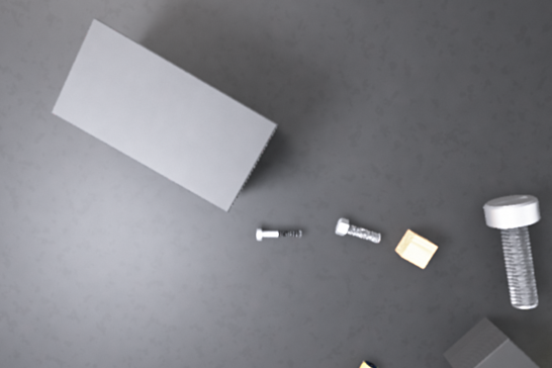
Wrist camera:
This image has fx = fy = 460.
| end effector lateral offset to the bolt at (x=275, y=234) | right by 0.4 cm |
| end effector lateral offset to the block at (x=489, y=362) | right by 17.7 cm |
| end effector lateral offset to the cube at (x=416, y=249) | right by 12.0 cm |
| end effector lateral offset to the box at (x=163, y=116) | left by 7.0 cm |
